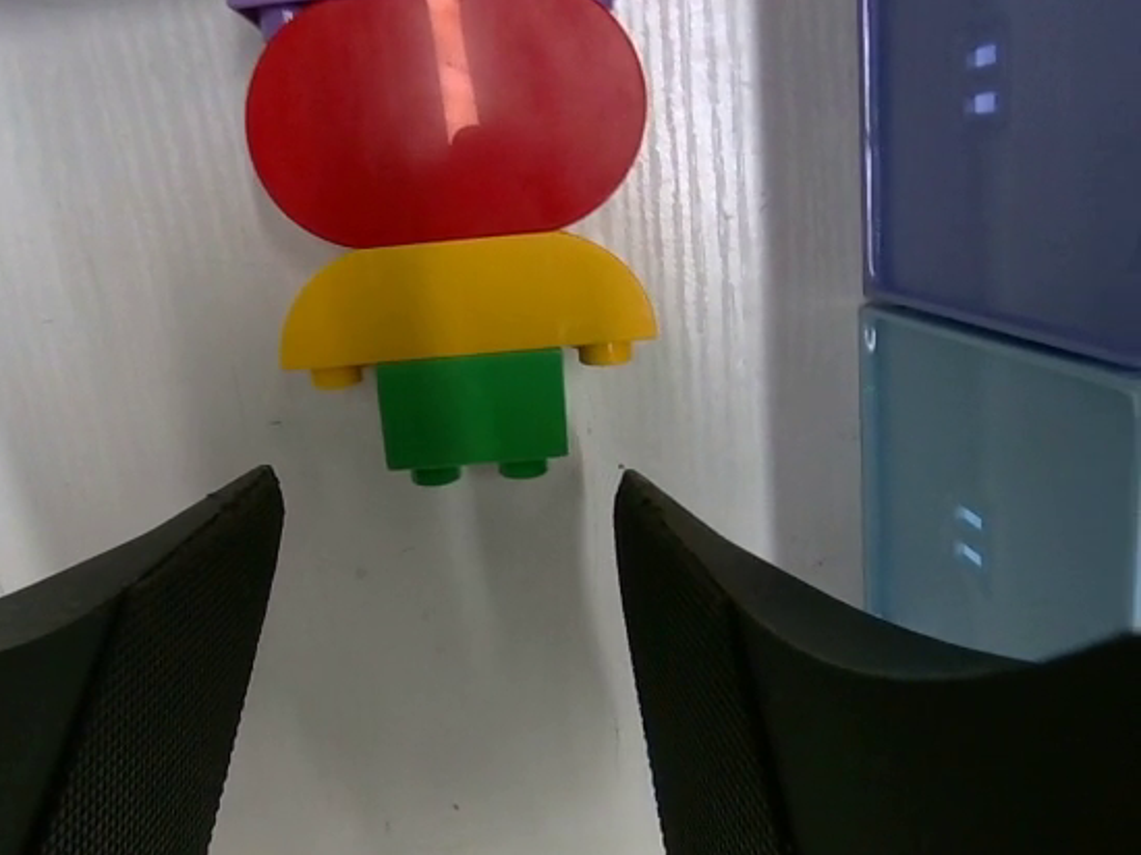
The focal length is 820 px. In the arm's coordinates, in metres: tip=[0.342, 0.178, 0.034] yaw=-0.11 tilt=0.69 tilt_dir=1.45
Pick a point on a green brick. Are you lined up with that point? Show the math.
Green brick: at (484, 407)
Spot straight below the gripper: (444, 483)
Offset right in the picture ≈ 0.007 m
Offset up in the picture ≈ 0.015 m
Picture right, in the arm's axes = (cos(yaw), sin(yaw)) = (cos(-0.11), sin(-0.11)) = (0.994, -0.110)
Picture up, in the arm's axes = (-sin(yaw), cos(yaw)) = (0.110, 0.994)
Move = offset right × picture right + offset up × picture up = 0.007 × (0.994, -0.110) + 0.015 × (0.110, 0.994) = (0.009, 0.014) m
Goal = tip + move = (0.342, 0.178) + (0.009, 0.014) = (0.351, 0.192) m
Distance to move = √(0.009² + 0.014²) = 0.017 m
Lined up (within 0.02 m)? 0.017 < 0.02, so yes
